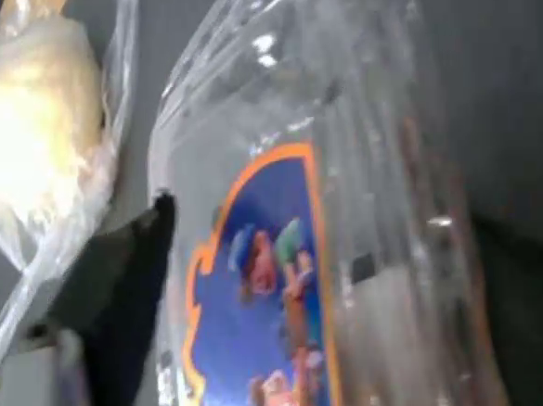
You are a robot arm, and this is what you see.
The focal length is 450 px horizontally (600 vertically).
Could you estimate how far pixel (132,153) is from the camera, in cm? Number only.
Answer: 23.2
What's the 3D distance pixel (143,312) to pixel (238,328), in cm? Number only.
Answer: 2.9
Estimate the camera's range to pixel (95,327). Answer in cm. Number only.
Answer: 8.2
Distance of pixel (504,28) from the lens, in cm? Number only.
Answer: 12.4
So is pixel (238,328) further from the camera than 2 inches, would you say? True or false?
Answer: true
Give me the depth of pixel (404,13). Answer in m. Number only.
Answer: 0.142
